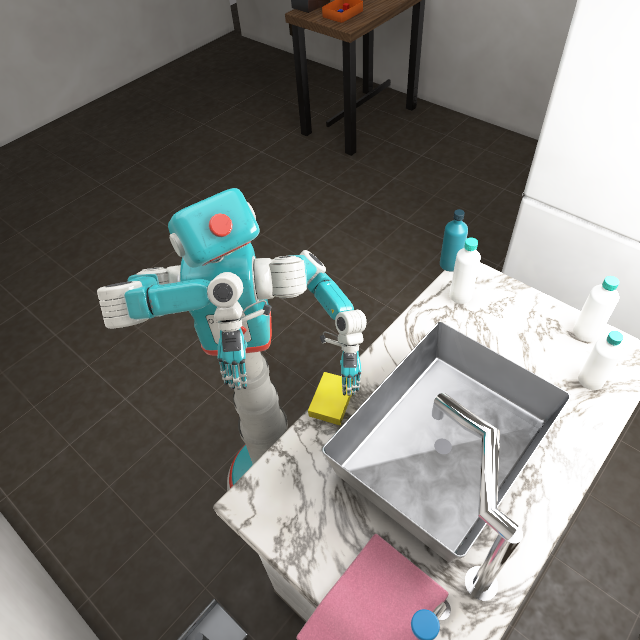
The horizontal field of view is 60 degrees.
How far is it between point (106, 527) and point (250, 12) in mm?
4302

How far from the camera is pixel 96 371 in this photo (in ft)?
8.699

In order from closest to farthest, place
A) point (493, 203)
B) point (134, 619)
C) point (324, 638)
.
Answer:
1. point (324, 638)
2. point (134, 619)
3. point (493, 203)

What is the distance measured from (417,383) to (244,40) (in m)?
4.408

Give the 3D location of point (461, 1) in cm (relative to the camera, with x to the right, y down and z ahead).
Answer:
(88.5, -199.2, 344.2)

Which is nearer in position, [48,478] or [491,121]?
[48,478]

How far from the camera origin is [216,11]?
4823 millimetres

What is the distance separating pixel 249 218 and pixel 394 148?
2.878m

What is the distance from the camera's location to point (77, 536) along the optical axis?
2.145 metres

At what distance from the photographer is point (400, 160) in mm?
3613

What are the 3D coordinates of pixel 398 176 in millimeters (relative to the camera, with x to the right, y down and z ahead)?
(500, -914, 3504)

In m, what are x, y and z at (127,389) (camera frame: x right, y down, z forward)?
(-0.901, 0.325, 2.574)

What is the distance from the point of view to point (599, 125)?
64.82 inches

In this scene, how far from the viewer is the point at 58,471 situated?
232.7 cm

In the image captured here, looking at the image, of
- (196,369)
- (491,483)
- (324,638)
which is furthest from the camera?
(196,369)

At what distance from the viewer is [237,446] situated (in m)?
2.354

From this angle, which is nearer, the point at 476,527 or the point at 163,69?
the point at 476,527

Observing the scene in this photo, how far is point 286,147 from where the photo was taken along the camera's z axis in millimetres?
3785

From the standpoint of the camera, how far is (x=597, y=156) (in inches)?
67.26

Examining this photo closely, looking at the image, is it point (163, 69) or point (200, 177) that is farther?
point (163, 69)

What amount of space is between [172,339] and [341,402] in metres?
1.516

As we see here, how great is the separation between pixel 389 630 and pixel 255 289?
2.523 feet

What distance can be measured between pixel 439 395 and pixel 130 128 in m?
3.689
